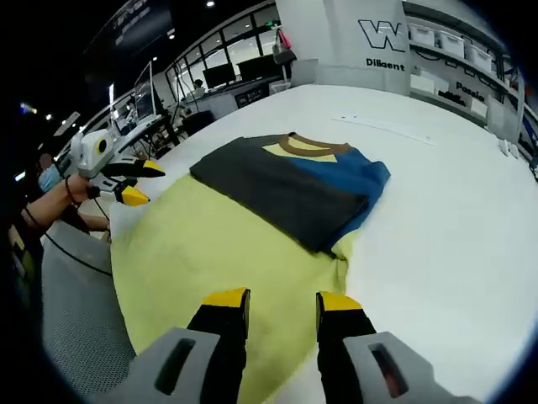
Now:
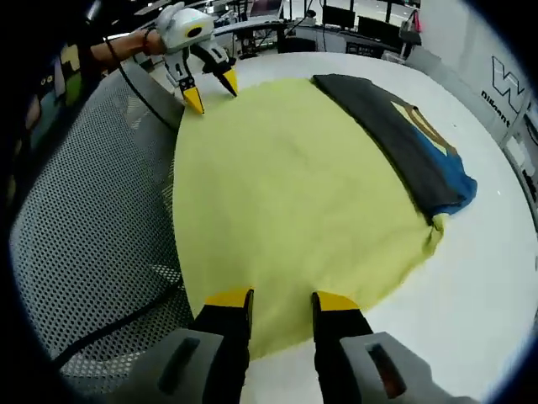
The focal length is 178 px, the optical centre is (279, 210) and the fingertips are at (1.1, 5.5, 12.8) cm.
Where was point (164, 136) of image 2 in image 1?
[104, 284]
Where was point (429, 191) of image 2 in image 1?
[313, 225]
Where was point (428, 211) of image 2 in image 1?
[321, 248]
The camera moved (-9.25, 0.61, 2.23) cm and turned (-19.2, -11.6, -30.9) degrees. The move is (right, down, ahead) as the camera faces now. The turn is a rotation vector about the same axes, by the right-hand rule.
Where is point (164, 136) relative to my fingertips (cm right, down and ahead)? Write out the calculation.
In image 1: (104, 284)
Lens distortion: too large to triangulate
Depth: about 19.2 cm
Right of the camera: about -16.0 cm
Down from the camera: about -10.2 cm
From the fingertips = (right, down, depth) - fingertips = (-16.0, -10.2, 19.2) - (1.1, 5.5, 12.8) = (-17.1, -15.7, 6.4) cm
Is that point where the fingertips would close? no
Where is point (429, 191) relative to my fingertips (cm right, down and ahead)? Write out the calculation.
In image 1: (313, 225)
Lens distortion: too large to triangulate
Depth: about 14.6 cm
Right of the camera: about 16.7 cm
Down from the camera: about -2.1 cm
From the fingertips = (right, down, depth) - fingertips = (16.7, -2.1, 14.6) - (1.1, 5.5, 12.8) = (15.6, -7.6, 1.8) cm
Is that point where the fingertips would close? no
